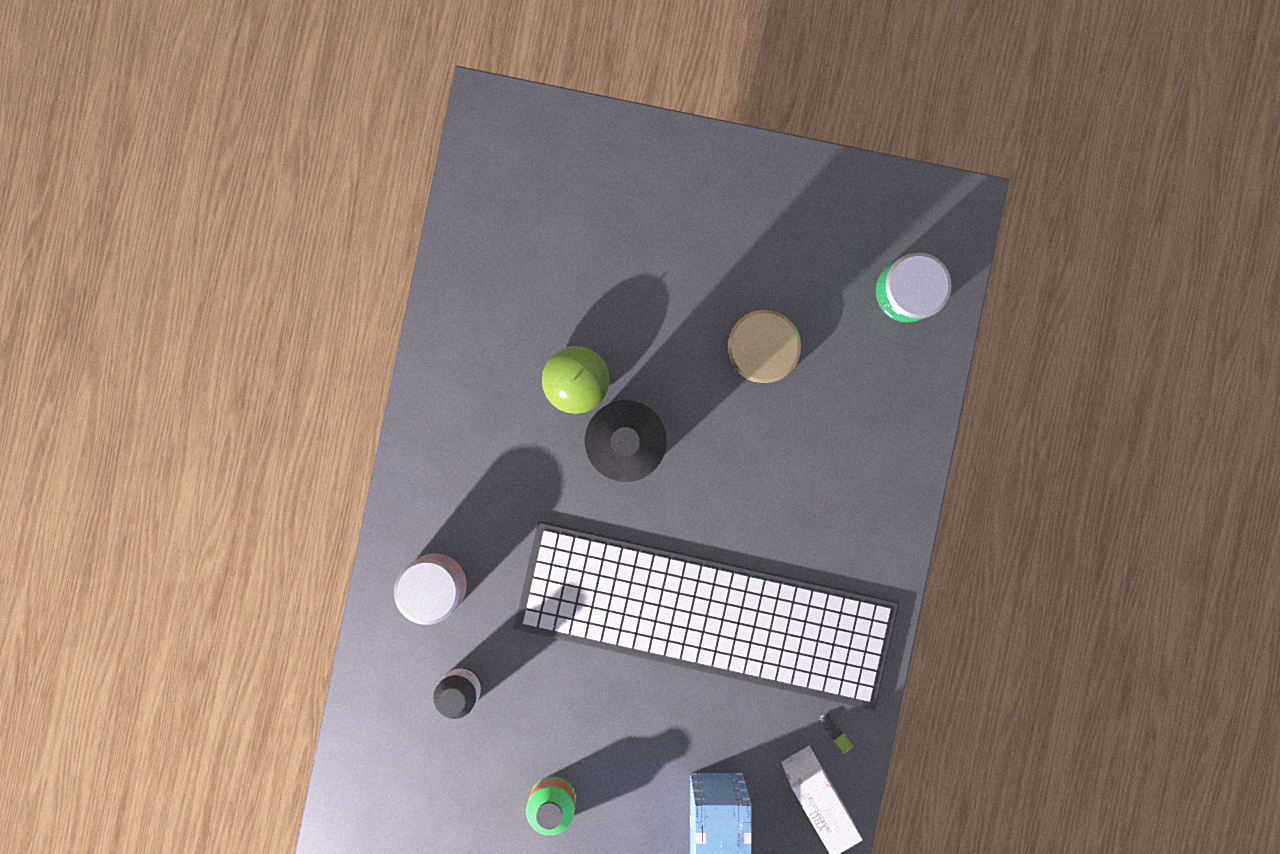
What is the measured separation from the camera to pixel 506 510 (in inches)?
100.71

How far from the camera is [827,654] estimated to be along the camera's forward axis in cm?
254.2

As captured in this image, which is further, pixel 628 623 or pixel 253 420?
pixel 253 420

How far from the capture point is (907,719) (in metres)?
3.409

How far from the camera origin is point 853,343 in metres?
2.557

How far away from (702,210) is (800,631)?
1.662 ft

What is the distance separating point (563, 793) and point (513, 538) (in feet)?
0.996

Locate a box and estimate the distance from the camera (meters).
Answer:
(821, 801), 2.372 meters

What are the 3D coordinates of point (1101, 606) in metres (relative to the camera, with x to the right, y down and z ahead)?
(0.723, 0.281, 3.408)

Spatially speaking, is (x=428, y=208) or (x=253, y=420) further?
(x=253, y=420)

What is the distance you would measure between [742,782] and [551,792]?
219mm

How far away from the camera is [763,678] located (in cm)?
254.5

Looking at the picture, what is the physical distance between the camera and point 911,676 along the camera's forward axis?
11.183 ft

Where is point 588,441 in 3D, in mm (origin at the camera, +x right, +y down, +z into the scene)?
(-55, 15, 2317)

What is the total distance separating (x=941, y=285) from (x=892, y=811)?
1.229 meters

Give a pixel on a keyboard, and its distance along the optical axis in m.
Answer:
(706,615), 2.544 m

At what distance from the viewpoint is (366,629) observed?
255.9 cm

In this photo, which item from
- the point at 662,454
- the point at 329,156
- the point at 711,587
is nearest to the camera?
the point at 662,454

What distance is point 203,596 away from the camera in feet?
11.182
